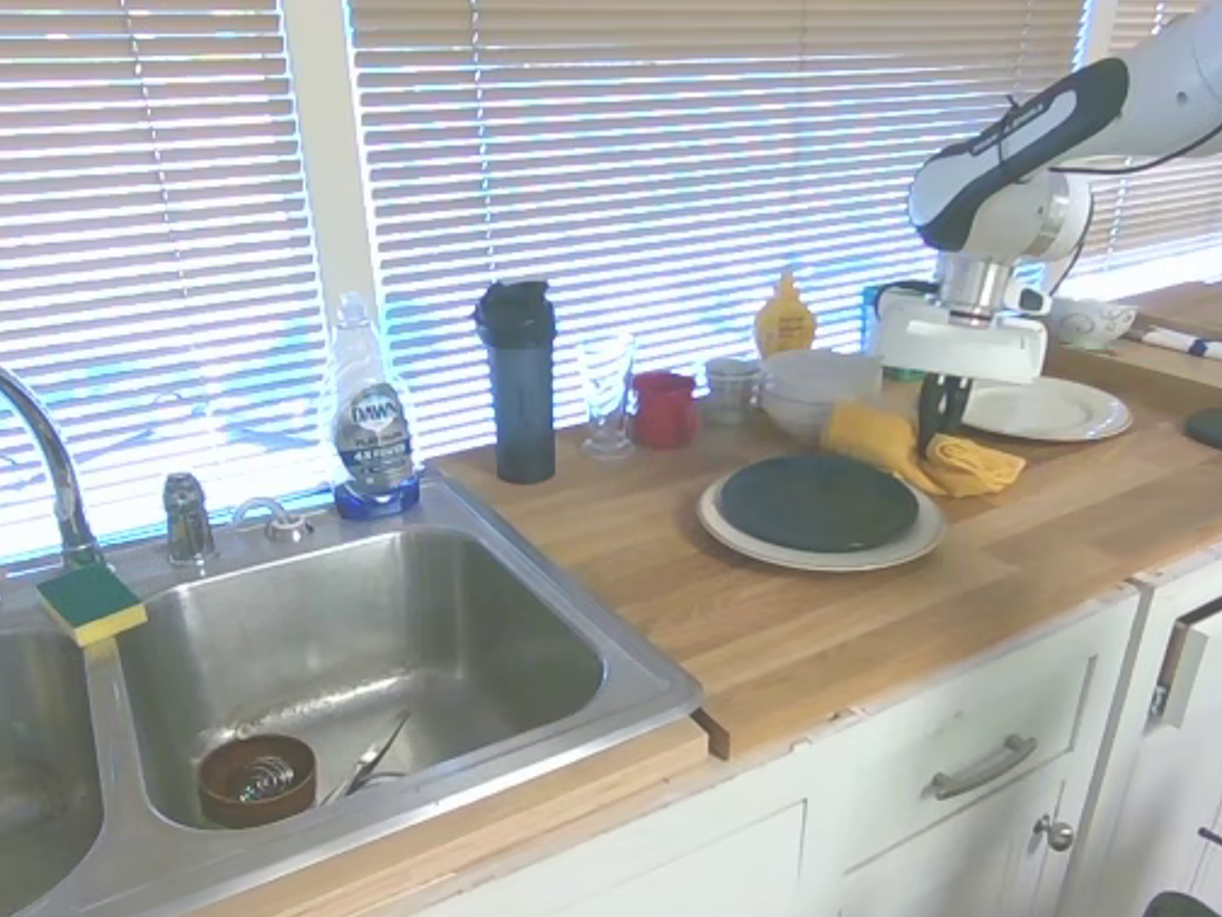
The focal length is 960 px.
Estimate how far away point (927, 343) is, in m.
1.064
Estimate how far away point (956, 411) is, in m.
1.093
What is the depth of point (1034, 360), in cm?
107.7
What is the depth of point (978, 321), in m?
1.049
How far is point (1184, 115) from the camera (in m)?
0.732
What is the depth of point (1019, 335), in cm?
107.2
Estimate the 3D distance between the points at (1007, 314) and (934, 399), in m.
0.117
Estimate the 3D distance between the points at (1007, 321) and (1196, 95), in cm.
35.4
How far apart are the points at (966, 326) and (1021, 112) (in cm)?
27.5
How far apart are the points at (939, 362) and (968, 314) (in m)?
0.059
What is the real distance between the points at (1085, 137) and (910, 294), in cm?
29.2
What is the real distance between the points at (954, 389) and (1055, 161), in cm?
31.4
